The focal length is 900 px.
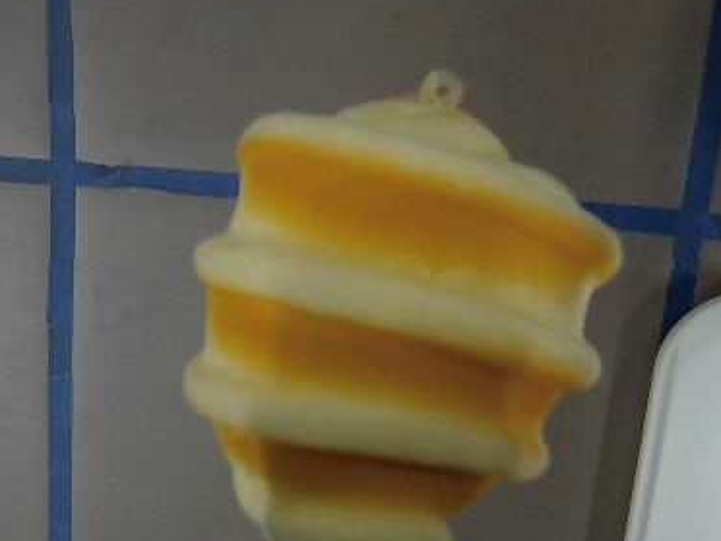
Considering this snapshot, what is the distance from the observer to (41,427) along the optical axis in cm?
37.0

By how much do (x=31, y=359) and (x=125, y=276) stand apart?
0.054 meters

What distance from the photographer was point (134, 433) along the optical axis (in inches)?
14.57

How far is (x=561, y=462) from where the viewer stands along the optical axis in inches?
14.53

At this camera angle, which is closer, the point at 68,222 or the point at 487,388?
the point at 487,388

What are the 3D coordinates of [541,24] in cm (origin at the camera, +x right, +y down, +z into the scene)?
(6.4, -8.8, 32.2)

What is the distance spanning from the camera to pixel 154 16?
32.3 cm

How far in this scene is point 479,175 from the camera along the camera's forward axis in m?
0.121

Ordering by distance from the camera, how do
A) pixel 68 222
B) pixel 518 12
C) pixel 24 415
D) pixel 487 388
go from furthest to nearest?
1. pixel 24 415
2. pixel 68 222
3. pixel 518 12
4. pixel 487 388

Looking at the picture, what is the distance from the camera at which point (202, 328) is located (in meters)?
0.357

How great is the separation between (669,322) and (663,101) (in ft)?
0.275

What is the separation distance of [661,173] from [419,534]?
0.797 ft

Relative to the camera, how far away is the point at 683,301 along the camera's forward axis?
35.0 cm

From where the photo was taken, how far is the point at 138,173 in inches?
13.38

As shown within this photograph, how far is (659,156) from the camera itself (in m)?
0.335

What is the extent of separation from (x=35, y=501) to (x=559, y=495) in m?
0.217

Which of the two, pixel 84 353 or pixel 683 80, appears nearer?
pixel 683 80

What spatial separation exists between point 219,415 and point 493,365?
3.8 cm

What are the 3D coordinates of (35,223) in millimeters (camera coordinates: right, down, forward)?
(-128, -18, 346)

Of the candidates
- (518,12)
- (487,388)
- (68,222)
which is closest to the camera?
(487,388)

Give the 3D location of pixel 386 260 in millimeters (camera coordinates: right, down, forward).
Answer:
(3, -1, 123)

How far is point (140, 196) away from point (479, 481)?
0.800 ft

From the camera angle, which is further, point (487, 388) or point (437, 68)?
point (437, 68)
